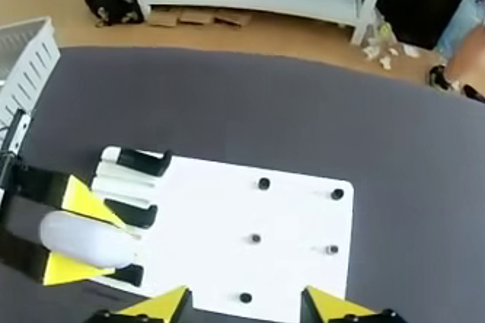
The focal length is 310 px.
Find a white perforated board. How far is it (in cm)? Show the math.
Pixel: (197, 248)
Edges: (208, 310), (230, 165)
Size in the image = √((230 − 208)² + (310 − 165)²) = 147 px
True size ≈ 15.7 cm
Depth = focal length × true size ÷ size in the image = 310 × 15.7 ÷ 147 = 33.1 cm
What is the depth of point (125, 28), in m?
1.455
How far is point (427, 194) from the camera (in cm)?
33.9
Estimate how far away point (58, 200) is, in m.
0.150
